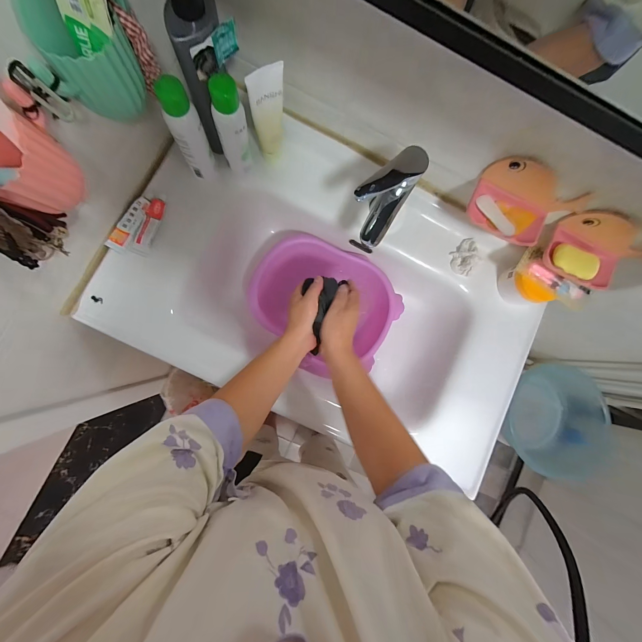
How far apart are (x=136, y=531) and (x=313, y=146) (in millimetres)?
561

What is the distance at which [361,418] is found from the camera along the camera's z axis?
14.25 inches

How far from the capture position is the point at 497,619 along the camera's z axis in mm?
179

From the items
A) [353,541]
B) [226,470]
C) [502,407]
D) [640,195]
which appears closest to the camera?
[353,541]

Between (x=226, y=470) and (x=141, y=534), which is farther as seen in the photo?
(x=226, y=470)

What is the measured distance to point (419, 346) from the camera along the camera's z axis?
1.964 ft

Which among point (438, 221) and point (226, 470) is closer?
point (226, 470)

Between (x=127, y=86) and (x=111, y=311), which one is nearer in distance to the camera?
(x=127, y=86)

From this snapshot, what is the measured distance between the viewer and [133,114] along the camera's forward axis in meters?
0.344

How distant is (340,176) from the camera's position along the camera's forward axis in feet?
1.647

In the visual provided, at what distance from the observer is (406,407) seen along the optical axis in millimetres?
593

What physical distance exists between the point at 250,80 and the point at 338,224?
25.6 centimetres

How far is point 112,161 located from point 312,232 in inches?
13.41

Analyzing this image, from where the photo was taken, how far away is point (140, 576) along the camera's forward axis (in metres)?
0.179

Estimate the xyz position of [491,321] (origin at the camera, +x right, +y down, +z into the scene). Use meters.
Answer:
(0.341, 0.001, 0.548)

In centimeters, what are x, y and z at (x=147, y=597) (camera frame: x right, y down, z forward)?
(-10.8, 17.1, 16.9)

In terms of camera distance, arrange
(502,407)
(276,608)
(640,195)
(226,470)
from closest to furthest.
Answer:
(276,608) < (226,470) < (640,195) < (502,407)

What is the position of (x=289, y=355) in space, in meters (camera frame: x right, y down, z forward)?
(-0.045, 0.049, 0.395)

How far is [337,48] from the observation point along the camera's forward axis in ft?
1.168

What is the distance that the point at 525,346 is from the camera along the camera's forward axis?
1.743 ft

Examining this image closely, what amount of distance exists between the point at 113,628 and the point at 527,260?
0.645 m

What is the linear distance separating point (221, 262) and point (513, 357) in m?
0.613

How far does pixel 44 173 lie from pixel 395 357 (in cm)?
61.3
